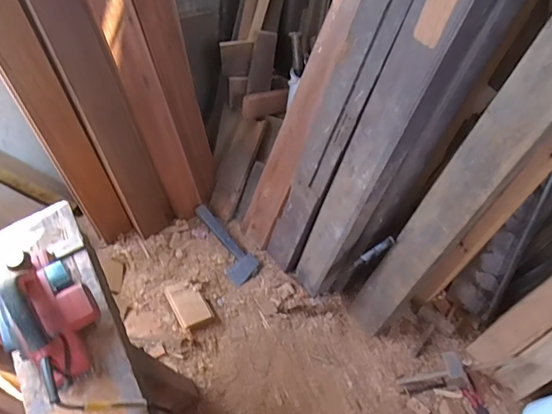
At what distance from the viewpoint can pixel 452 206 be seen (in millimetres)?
1013

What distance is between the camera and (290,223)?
138.6 centimetres

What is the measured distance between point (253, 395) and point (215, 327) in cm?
23.7

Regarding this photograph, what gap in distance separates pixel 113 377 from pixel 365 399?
2.649 feet

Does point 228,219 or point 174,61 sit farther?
point 228,219

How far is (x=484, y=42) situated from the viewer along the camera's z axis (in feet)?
2.717

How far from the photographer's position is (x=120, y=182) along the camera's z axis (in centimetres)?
139.7

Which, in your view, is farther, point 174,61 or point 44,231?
point 174,61

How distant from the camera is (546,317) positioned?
1.168 m

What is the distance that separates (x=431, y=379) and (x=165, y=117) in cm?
113.8

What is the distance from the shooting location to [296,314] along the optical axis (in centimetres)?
143.6

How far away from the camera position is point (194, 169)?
1.541 m

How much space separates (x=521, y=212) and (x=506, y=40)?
1.897 feet

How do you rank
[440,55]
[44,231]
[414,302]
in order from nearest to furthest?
[440,55], [44,231], [414,302]

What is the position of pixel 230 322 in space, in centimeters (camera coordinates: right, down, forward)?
(-14.8, 37.5, 141.6)

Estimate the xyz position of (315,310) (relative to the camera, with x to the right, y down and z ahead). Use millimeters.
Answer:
(131, 342, 1446)

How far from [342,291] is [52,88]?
1.051 metres

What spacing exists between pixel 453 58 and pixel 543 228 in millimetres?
753

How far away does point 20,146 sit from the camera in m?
1.463

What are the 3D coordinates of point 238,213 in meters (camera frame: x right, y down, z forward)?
(-0.141, 0.026, 1.650)

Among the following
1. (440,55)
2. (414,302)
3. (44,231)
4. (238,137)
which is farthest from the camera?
(238,137)

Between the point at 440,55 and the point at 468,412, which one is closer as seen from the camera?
the point at 440,55

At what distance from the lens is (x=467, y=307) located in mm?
1384
